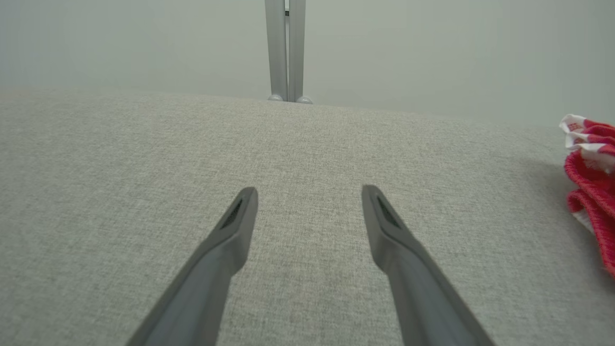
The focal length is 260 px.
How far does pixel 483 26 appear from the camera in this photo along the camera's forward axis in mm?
471

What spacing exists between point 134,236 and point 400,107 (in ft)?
1.877

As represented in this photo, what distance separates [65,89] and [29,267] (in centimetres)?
30.9

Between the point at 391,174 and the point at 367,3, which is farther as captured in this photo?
the point at 367,3

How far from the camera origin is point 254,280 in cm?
13.1

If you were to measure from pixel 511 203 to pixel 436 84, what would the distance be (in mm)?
435

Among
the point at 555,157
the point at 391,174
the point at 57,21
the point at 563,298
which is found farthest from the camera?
the point at 57,21

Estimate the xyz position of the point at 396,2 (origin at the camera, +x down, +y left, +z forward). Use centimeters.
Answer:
(-30.6, -16.0, 46.6)

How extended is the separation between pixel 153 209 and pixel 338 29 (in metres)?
0.486

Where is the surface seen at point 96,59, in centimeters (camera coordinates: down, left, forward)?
(-28.2, 52.4, 61.1)

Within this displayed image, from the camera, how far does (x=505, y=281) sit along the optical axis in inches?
5.47

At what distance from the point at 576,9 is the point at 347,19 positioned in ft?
1.300

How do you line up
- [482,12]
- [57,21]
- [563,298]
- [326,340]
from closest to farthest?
[326,340]
[563,298]
[482,12]
[57,21]

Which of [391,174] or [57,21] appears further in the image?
[57,21]

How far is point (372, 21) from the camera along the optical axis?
49.1cm

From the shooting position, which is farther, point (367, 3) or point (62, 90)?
point (367, 3)

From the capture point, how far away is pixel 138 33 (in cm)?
55.8

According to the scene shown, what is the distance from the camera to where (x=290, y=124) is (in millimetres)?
258

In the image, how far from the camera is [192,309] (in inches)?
2.34

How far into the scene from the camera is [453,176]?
20.5cm

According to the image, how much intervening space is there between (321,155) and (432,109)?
1.547 feet

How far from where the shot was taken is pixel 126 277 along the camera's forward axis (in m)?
0.129

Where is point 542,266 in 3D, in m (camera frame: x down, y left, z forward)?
(0.053, -0.134, 0.147)
